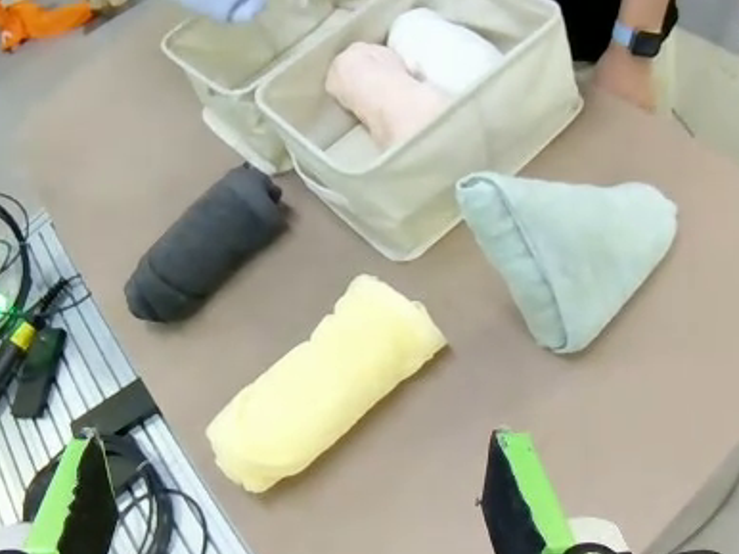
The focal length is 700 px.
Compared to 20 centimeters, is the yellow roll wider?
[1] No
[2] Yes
[1] No
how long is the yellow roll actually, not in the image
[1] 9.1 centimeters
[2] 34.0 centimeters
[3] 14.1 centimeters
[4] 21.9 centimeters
[4] 21.9 centimeters
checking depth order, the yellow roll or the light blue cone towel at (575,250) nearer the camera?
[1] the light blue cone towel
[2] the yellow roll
[1] the light blue cone towel
